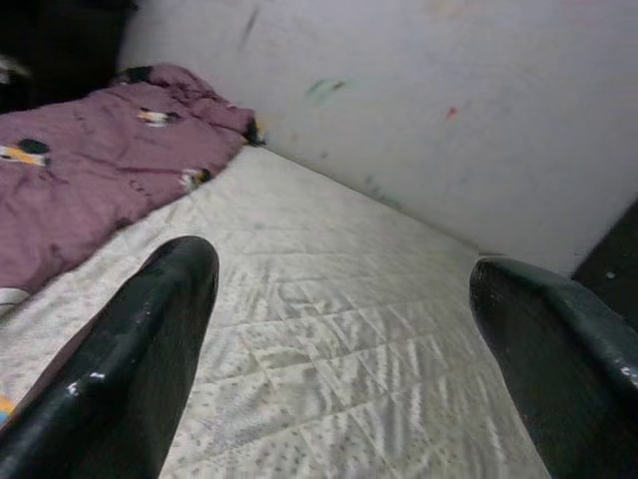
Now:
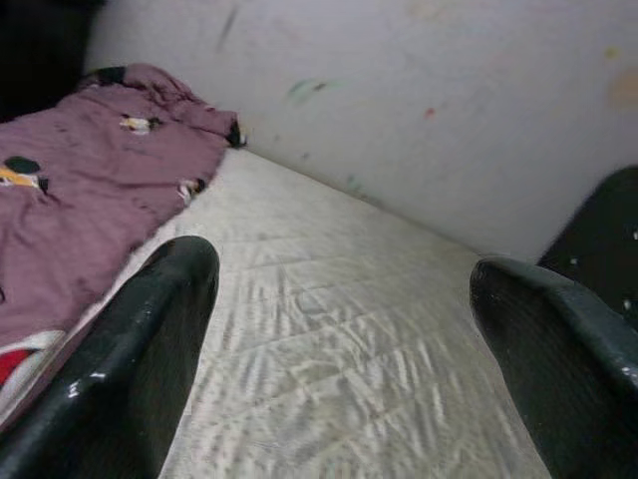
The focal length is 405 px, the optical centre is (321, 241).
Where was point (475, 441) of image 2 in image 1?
[451, 448]
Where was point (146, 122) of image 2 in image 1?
[163, 116]
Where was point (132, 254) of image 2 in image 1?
[117, 232]
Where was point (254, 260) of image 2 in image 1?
[245, 247]
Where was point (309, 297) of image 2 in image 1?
[295, 287]
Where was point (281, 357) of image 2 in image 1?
[248, 340]
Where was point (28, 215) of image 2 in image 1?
[22, 187]
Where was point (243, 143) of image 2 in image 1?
[261, 141]
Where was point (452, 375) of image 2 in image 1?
[440, 379]
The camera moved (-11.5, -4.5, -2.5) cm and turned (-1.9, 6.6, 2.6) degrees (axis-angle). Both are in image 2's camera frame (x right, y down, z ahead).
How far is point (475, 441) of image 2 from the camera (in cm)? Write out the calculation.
Same point in image 1: (451, 448)
Lens distortion: small
Corrected for the turn = (451, 448) rotated by (1.9, -6.6, -2.6) degrees = (408, 421)
Shift in x = 408 - 475 = -67 px
Pixels from centre = 408 - 321 = 87 px
Depth = (focal length · move right - pixels from centre · move ahead) / shift = (405 · (-11.5) - 87 · (-2.5)) / (-67) = (-4657.5 - (-217.5)) / (-67) = -4440 / (-67) = 66.3 cm
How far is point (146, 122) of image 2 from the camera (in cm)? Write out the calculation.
Same point in image 1: (163, 116)
Lens distortion: small
Corrected for the turn = (163, 116) rotated by (1.9, -6.6, -2.6) degrees = (98, 103)
Shift in x = 98 - 146 = -48 px
Pixels from centre = 98 - 321 = -223 px
Depth = (focal length · move right - pixels from centre · move ahead) / shift = (405 · (-11.5) - (-223) · (-2.5)) / (-48) = (-4657.5 - 557.5) / (-48) = -5215 / (-48) = 108.6 cm
